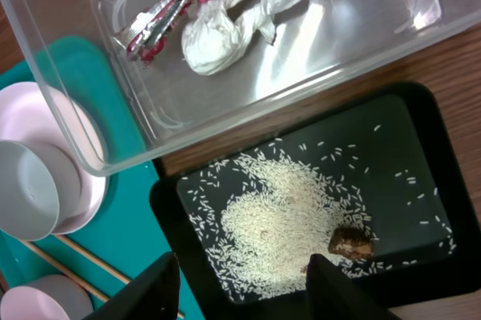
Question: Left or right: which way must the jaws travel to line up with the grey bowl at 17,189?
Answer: left

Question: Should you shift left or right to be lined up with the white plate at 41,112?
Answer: left

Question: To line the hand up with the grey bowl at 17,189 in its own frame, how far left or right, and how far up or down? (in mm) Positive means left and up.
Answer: [289, -116]

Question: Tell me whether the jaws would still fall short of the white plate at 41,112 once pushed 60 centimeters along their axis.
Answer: No.

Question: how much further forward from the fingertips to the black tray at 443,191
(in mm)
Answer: 157

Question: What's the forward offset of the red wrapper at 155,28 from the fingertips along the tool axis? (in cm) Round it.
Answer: 19

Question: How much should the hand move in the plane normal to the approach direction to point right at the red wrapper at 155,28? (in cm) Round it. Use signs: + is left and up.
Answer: [7, 7]

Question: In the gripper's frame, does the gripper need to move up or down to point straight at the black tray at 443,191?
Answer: down

